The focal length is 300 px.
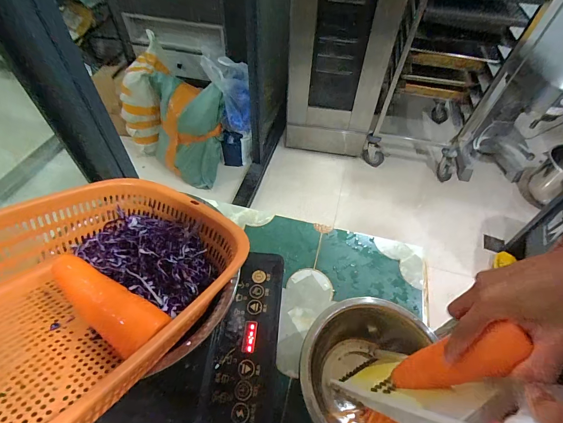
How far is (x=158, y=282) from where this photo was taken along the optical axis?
1.180 ft

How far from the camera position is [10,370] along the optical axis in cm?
27.1

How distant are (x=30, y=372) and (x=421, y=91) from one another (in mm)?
1788

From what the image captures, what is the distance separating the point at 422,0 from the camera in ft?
3.846

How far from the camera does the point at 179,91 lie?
5.318ft

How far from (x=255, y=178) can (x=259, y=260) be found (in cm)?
137.5

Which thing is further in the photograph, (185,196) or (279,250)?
(279,250)

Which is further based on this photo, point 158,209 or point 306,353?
point 158,209

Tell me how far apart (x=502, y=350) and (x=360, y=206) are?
1.502 meters

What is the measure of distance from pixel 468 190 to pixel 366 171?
644 millimetres

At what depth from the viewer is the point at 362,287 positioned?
54.5 centimetres

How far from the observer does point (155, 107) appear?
5.462 feet

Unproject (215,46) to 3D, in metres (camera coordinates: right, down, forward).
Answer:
(-0.429, -1.072, 1.944)

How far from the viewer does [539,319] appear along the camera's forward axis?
0.804 feet

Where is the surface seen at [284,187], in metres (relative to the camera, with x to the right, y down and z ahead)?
(0.017, -0.153, 1.878)

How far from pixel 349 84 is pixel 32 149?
1649mm

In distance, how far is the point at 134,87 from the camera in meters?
1.575

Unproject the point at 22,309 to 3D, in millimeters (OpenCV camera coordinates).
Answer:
(-282, 106, 324)

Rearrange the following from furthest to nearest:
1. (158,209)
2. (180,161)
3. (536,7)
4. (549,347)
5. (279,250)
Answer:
(180,161) → (536,7) → (279,250) → (158,209) → (549,347)

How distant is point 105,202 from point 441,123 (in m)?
2.358

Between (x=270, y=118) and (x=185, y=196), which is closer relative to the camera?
(x=185, y=196)

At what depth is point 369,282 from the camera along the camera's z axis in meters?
0.553

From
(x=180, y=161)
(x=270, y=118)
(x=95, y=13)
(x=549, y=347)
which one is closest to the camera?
(x=549, y=347)
